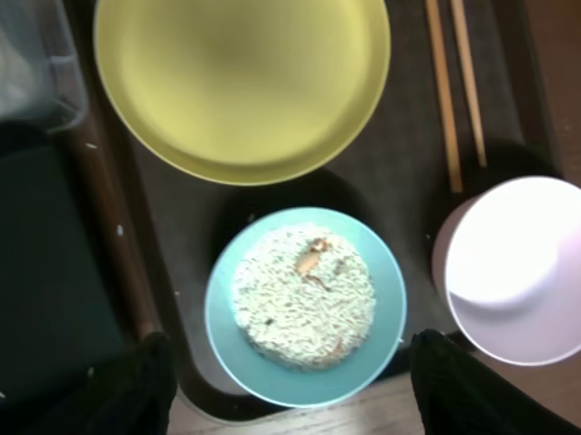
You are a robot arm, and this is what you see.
[INFO] left or right the white bowl at (526, 260): Right
[INFO] the light blue bowl at (296, 389) lateral offset from jaws: 0.2 in right
